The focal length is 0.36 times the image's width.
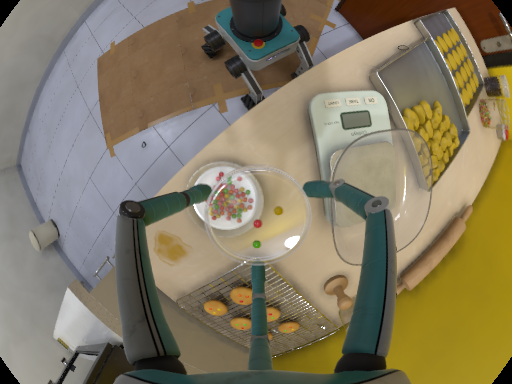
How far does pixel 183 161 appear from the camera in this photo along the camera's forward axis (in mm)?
1021

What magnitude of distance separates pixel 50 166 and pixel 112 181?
106.1cm

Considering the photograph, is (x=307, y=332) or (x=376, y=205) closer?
(x=376, y=205)

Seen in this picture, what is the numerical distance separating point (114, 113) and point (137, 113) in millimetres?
221

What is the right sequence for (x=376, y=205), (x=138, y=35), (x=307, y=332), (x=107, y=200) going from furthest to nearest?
(x=107, y=200) > (x=138, y=35) > (x=307, y=332) > (x=376, y=205)

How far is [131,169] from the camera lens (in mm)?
1029

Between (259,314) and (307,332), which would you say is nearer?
(259,314)

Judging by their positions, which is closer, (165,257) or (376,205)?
(376,205)

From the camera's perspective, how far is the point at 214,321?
391 mm

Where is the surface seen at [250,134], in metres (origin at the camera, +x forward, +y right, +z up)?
(0.270, -0.008, 0.088)

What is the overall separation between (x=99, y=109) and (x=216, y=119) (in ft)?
3.115

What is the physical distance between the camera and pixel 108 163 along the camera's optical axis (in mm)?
1013

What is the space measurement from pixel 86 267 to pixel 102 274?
0.956ft

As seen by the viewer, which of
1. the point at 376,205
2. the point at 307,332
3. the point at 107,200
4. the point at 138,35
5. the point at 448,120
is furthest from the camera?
the point at 107,200

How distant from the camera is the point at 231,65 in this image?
579 mm

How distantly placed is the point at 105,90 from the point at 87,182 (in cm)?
74.1

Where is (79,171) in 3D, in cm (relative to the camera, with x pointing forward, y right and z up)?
(102.1, -147.7, 17.2)

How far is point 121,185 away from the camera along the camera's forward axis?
1.058m

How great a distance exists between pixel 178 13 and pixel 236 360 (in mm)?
1805

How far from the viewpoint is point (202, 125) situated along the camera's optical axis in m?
0.966

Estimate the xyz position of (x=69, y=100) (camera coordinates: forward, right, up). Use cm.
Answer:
(84.4, -161.9, 79.5)

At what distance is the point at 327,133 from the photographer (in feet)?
0.800

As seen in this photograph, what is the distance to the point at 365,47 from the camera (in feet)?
0.721
